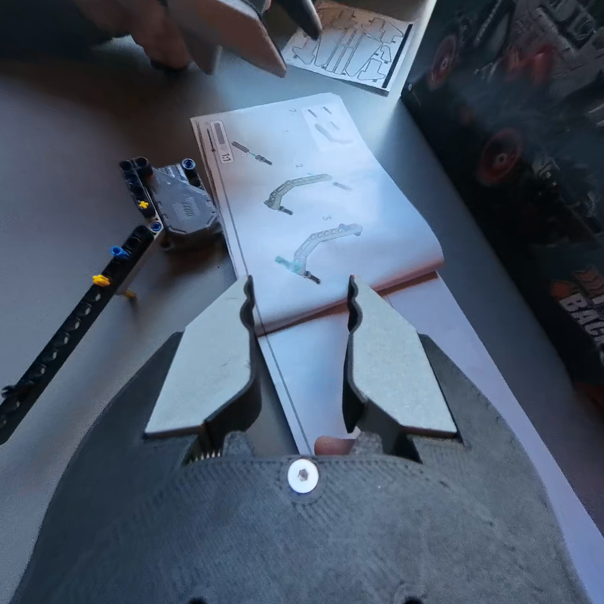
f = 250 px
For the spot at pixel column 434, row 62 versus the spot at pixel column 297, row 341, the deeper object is the spot at pixel column 434, row 62.
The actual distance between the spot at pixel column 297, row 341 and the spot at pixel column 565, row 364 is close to 17 centimetres.
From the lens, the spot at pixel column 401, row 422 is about 6 centimetres away.
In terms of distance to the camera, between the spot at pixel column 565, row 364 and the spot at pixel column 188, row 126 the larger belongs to the spot at pixel column 188, row 126.
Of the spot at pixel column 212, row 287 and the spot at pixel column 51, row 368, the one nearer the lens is the spot at pixel column 51, row 368.
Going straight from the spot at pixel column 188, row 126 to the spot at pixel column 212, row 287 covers 15 centimetres.
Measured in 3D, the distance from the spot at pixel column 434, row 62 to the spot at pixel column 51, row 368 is 31 centimetres.
